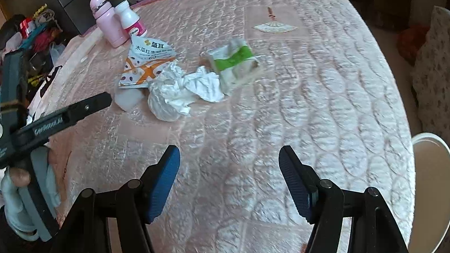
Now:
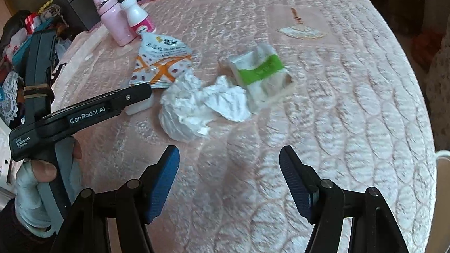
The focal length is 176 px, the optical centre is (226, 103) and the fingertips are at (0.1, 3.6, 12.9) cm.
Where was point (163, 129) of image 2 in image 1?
[151, 111]
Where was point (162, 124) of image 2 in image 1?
[151, 107]
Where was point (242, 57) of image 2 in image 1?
[218, 50]
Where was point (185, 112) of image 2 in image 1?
[170, 96]
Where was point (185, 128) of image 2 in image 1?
[170, 107]
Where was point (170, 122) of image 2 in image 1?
[158, 104]
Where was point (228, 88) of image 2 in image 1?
[205, 74]
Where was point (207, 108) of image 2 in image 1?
[188, 91]
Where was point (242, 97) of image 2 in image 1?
[216, 81]
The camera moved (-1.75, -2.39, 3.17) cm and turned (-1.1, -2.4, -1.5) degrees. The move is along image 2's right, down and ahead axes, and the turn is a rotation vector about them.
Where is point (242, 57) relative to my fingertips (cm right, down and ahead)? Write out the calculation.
Match in image 1: (218, 50)
Lens distortion: small
Corrected for the turn = (218, 50) rotated by (1.1, 2.4, 1.5) degrees = (227, 46)
Shift in x = 227 - 242 = -15 px
Pixels from centre = 227 - 226 = 1 px
Depth = (focal length * move right - pixels from centre * move ahead) / shift = (176 * (-1.75) - 1 * 3.17) / (-15) = (-308 - 3.17) / (-15) = -311.17 / (-15) = 20.7 cm
Right of the camera ~ 1.8 cm
Down from the camera ~ -5.6 cm
From the fingertips = (right, down, depth) - fingertips = (1.8, -5.6, 20.7) - (0.1, 3.6, 12.9) = (1.7, -9.2, 7.8) cm
If I closed now, would that point be between the fingertips? no
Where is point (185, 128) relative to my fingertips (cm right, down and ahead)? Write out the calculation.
Match in image 1: (170, 107)
Lens distortion: small
Corrected for the turn = (170, 107) rotated by (1.1, 2.4, 1.5) degrees = (178, 102)
Shift in y = 102 - 128 = -26 px
Pixels from centre = 102 - 103 = -1 px
Depth = (focal length * move down - pixels from centre * move ahead) / shift = (176 * (-2.39) - (-1) * 3.17) / (-26) = (-420.64 - (-3.17)) / (-26) = -417.47 / (-26) = 16.1 cm
Right of the camera ~ -3.9 cm
Down from the camera ~ 2.3 cm
From the fingertips = (right, down, depth) - fingertips = (-3.9, 2.3, 16.1) - (0.1, 3.6, 12.9) = (-4.0, -1.3, 3.2) cm
If I closed now, would that point be between the fingertips? no
